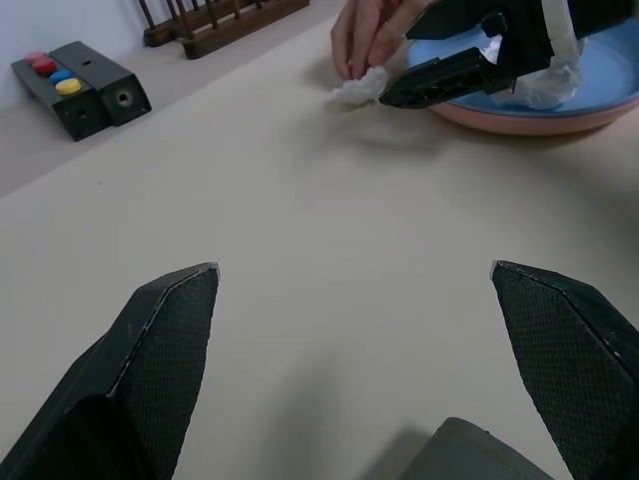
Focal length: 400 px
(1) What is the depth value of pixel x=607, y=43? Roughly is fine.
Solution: Approximately 32 cm
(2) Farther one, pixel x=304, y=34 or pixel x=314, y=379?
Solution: Pixel x=304, y=34
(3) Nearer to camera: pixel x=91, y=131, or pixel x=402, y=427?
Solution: Pixel x=402, y=427
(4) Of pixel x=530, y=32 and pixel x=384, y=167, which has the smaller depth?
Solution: Pixel x=530, y=32
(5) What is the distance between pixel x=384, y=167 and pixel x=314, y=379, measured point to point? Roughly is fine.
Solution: Approximately 16 cm
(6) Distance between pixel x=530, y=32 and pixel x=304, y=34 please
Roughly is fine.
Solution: Approximately 34 cm
